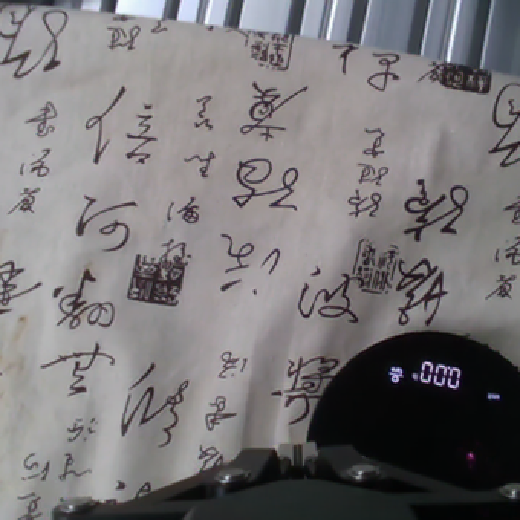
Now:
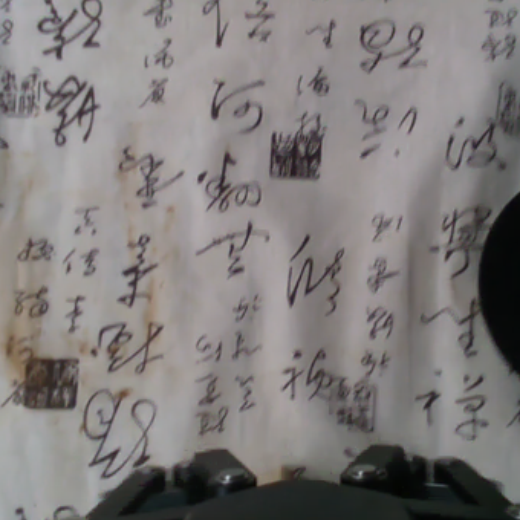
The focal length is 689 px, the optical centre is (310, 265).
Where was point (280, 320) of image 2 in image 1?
[111, 446]
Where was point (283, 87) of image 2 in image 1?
[154, 211]
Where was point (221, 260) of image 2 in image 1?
[64, 377]
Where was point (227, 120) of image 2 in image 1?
[92, 236]
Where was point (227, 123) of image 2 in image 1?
[91, 240]
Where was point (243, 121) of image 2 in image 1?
[109, 240]
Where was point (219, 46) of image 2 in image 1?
[96, 162]
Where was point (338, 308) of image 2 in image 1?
[173, 440]
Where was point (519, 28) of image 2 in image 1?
[387, 186]
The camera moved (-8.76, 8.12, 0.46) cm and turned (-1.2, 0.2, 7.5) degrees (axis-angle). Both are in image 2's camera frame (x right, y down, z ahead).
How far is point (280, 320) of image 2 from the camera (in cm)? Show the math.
In image 1: (111, 446)
Lens distortion: small
Without the rotation = (111, 446) rotated by (1.2, -0.2, -7.5) degrees = (134, 455)
Parallax in x = 134 - 280 = -146 px
Pixels from centre = 134 - 310 = -176 px
Depth = (focal length * move right - pixels from centre * move ahead) / parallax = (689 * (-8.76) - (-176) * 0.46) / (-146) = (-6035.64 - (-80.96)) / (-146) = -5954.68 / (-146) = 40.8 cm
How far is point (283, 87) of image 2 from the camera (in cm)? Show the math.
In image 1: (154, 211)
Lens distortion: small
Without the rotation = (154, 211) rotated by (1.2, -0.2, -7.5) degrees = (145, 217)
Parallax in x = 145 - 283 = -138 px
Pixels from centre = 145 - 310 = -165 px
Depth = (focal length * move right - pixels from centre * move ahead) / parallax = (689 * (-8.76) - (-165) * 0.46) / (-138) = (-6035.64 - (-75.9)) / (-138) = -5959.74 / (-138) = 43.2 cm
